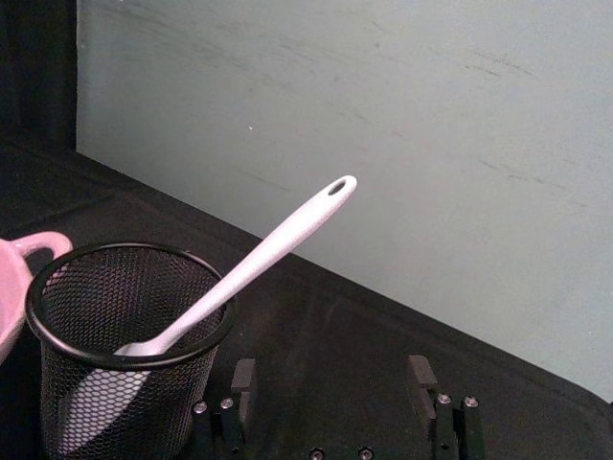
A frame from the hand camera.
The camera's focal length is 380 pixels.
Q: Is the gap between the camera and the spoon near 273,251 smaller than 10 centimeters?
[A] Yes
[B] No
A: [B]
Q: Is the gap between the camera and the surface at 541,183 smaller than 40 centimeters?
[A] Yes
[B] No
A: [B]
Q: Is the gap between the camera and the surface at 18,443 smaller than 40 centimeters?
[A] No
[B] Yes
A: [B]
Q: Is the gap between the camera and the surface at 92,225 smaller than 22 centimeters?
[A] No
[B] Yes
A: [A]
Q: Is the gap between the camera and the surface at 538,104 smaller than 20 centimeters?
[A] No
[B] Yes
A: [A]
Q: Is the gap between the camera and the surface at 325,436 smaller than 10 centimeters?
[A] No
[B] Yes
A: [A]
